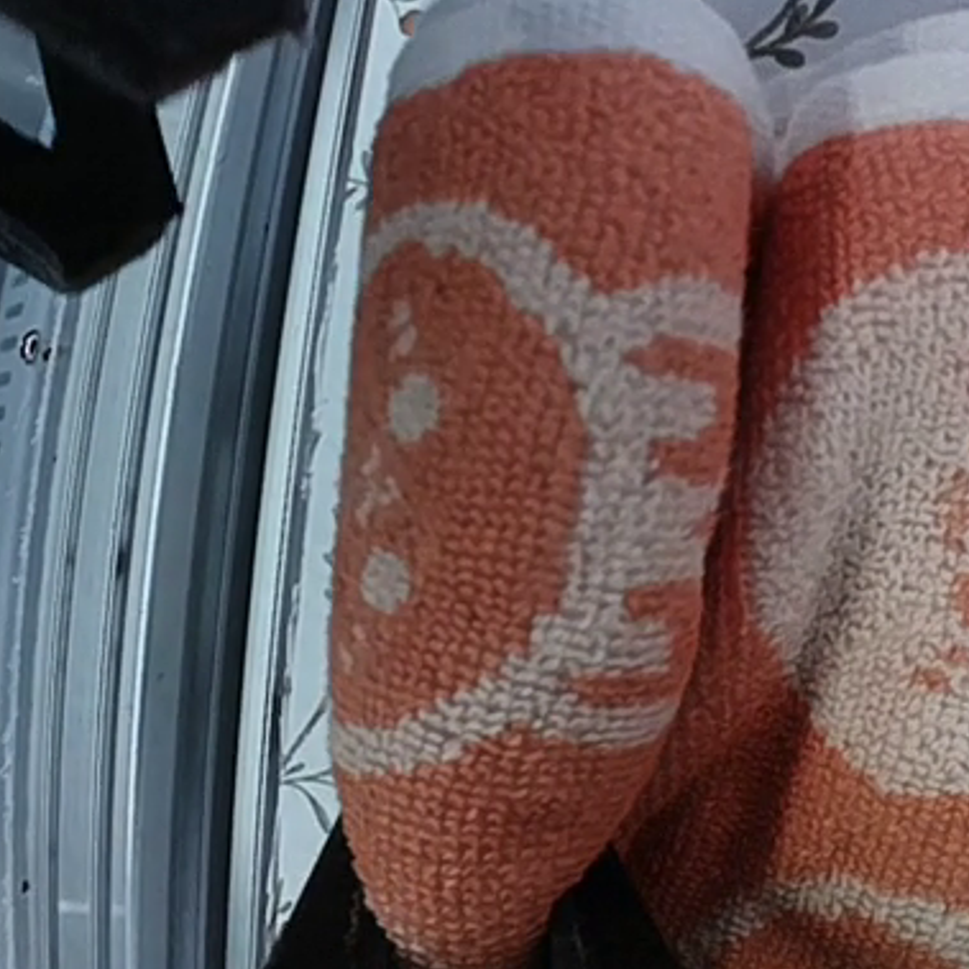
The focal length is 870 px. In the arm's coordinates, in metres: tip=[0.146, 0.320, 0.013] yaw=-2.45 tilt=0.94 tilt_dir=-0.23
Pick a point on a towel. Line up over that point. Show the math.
Towel: pixel (860, 614)
Going straight down, the gripper lands at: (542, 802)
Error right in the image ≈ 0.047 m
Error up in the image ≈ 0.024 m
Image right, in the arm's axes = (cos(yaw), sin(yaw)) = (cos(-2.45), sin(-2.45)) = (-0.770, -0.638)
Image up, in the arm's axes = (-sin(yaw), cos(yaw)) = (0.638, -0.770)
Move = error right × image right + error up × image up = 0.047 × (-0.770, -0.638) + 0.024 × (0.638, -0.770) = (-0.021, -0.048) m
Goal = tip + move = (0.146, 0.320) + (-0.021, -0.048) = (0.125, 0.272) m
Length of the move = √((-0.021)² + (-0.048)²) = 0.052 m
Lined up before moving (within 0.02 m)? 0.052 ≥ 0.02, so no
